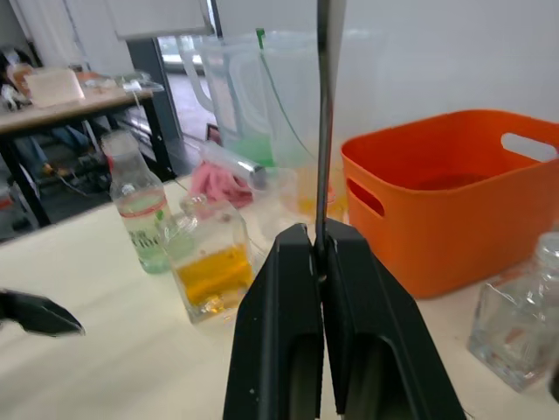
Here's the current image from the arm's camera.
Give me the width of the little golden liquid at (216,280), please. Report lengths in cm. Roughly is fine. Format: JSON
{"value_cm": 8}
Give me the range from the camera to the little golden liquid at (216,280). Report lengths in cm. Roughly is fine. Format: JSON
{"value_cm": 40}
